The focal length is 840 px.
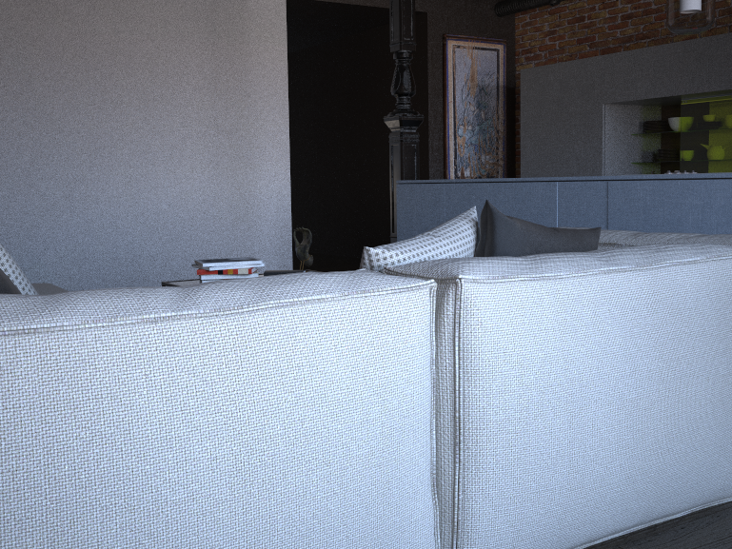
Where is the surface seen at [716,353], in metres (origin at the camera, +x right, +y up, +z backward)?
(0.85, -0.19, -2.08)

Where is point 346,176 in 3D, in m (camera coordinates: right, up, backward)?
(-0.21, 1.09, -9.33)

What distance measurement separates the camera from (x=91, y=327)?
4.22 feet

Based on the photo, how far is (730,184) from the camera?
11.2 feet

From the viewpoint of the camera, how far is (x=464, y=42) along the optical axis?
8128 millimetres

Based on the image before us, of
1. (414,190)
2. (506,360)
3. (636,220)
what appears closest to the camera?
(506,360)

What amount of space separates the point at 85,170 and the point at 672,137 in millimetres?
4764

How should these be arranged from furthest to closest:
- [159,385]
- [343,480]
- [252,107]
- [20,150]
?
[252,107], [20,150], [343,480], [159,385]

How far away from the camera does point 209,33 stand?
6.76 m

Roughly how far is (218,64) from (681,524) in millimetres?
5634

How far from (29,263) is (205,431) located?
5294mm

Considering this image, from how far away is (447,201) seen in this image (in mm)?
4885

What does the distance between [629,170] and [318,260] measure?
137 inches

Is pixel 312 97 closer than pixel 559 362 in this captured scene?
No

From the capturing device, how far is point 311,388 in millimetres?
1464

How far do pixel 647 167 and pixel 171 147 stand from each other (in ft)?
12.9

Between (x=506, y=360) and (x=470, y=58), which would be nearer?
(x=506, y=360)

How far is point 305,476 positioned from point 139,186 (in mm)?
5462

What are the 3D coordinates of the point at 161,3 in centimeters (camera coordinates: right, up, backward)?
(-160, 213, -652)

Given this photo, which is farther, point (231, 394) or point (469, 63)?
point (469, 63)

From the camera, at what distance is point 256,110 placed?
704 cm

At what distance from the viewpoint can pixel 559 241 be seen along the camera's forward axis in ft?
7.31

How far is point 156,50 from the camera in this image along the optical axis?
257 inches
